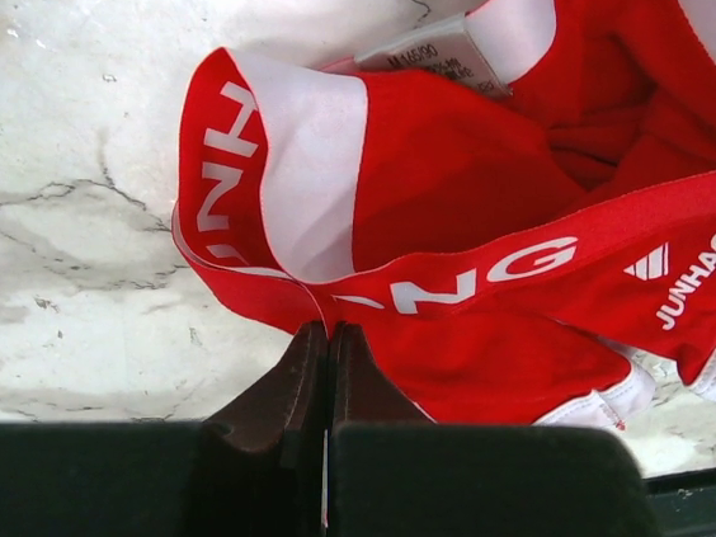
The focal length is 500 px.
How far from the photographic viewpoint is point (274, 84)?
4.17 inches

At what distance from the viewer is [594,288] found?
0.165 meters

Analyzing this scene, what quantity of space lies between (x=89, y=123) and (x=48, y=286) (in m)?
0.064

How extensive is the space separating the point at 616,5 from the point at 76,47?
14.8 cm

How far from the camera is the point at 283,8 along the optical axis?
0.137 metres

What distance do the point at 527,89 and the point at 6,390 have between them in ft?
0.721

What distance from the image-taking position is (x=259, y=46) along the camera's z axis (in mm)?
142

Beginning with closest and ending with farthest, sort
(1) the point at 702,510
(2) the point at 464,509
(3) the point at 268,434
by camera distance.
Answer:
(2) the point at 464,509 < (3) the point at 268,434 < (1) the point at 702,510

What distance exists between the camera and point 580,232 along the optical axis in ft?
0.369

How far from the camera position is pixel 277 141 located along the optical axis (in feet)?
0.352

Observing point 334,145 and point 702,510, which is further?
point 702,510

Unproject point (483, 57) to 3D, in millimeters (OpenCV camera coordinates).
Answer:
(31, -52, 123)

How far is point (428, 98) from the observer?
0.121m

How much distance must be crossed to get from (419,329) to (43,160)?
0.435 feet

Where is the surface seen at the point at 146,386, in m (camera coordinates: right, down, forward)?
(-0.088, 0.049, 0.205)

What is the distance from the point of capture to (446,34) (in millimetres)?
119

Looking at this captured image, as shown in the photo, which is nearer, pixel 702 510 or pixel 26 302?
pixel 26 302

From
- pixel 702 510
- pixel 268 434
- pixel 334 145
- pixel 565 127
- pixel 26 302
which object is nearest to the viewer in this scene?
pixel 268 434

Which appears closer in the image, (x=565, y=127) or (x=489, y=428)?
(x=489, y=428)

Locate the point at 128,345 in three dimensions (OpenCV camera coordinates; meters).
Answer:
(-0.089, 0.030, 0.192)

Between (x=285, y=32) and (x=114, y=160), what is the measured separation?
66mm

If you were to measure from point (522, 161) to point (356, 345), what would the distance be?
0.219 feet

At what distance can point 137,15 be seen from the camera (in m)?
0.134
